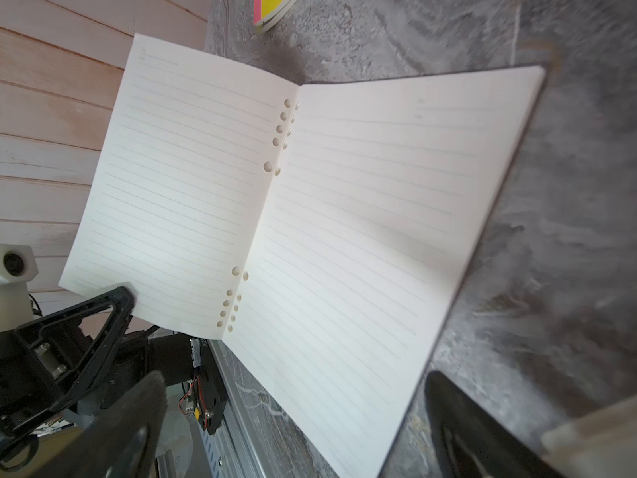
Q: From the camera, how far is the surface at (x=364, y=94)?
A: 166 mm
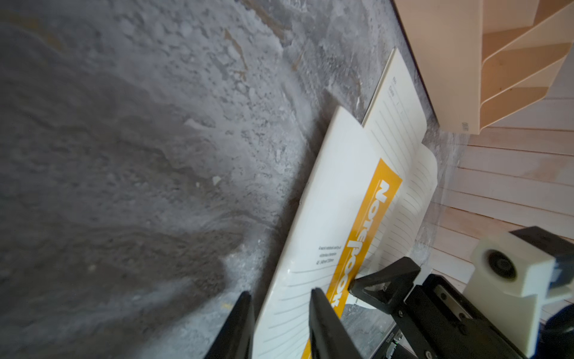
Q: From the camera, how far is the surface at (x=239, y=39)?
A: 74 mm
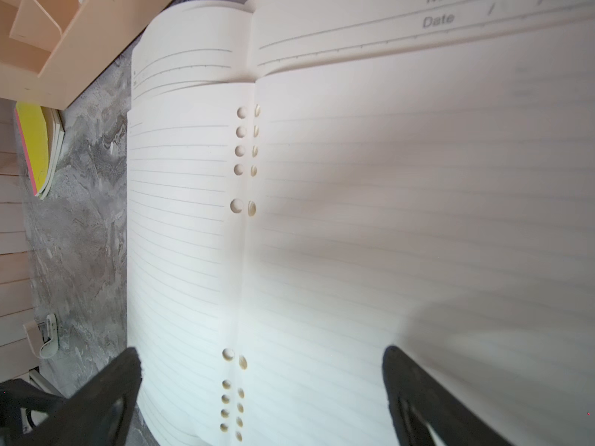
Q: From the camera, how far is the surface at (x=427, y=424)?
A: 79 mm
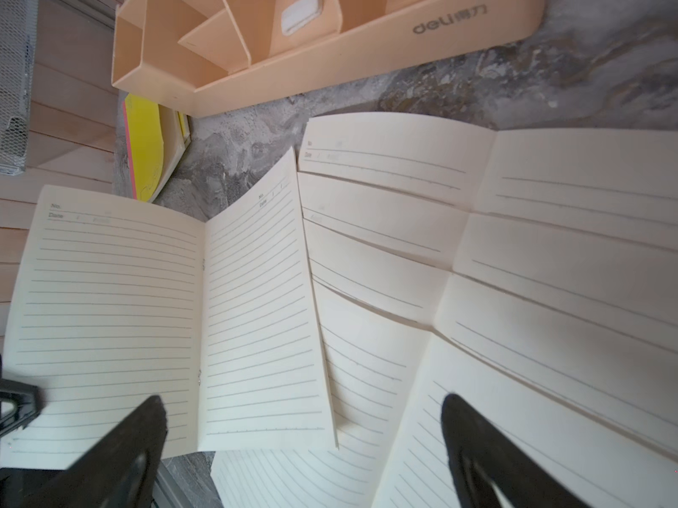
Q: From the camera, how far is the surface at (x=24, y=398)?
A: 166 mm
